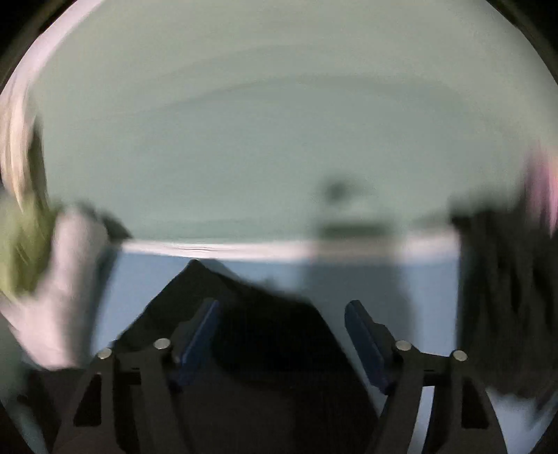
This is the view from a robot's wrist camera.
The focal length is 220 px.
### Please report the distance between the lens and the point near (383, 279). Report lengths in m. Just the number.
0.149

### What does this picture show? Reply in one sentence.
A blurry close-up shows a dark, soft-looking item between two black gripper fingers, with a blue surface and a pale green area behind it and other soft-looking items at the sides.

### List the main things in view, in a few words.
Black gripper fingers, dark soft-looking item, blue surface, pale green background, whitish and green items at left, black item at right

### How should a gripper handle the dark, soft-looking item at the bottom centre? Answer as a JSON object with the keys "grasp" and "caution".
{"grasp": "pinch the raised peak or a fold between the two fingers", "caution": "lift slowly, as it looks soft and may sag or slip"}

